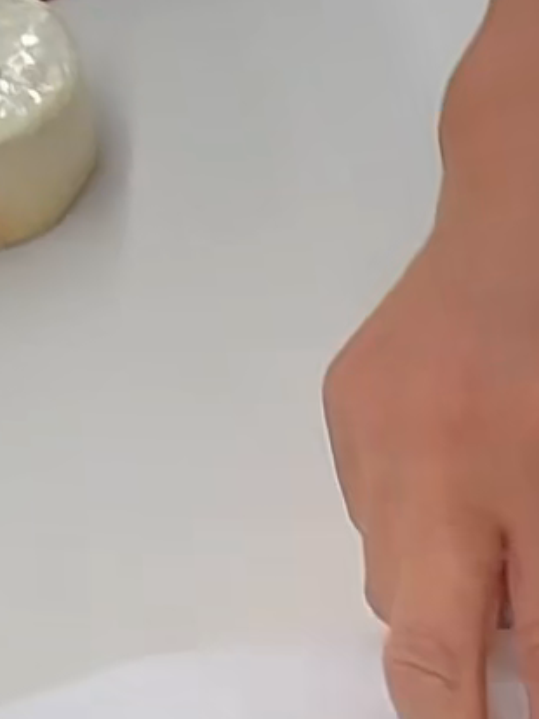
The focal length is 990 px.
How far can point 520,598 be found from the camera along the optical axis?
179 millimetres

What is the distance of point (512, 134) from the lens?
0.712ft

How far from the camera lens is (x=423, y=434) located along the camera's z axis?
185 mm

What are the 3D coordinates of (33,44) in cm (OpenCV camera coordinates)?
(-7.0, -9.2, 31.1)

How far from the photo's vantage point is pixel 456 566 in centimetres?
17.6

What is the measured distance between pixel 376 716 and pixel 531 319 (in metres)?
0.088

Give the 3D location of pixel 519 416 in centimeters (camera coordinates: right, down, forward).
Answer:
(4.4, 1.1, 17.6)

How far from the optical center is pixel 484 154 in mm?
222

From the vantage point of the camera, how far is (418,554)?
7.08 inches

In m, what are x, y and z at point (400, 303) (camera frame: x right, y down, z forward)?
(0.028, -0.011, 0.216)

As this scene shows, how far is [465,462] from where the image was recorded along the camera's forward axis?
0.179 meters

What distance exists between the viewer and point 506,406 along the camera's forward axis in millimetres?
178

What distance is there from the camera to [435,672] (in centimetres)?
17.3
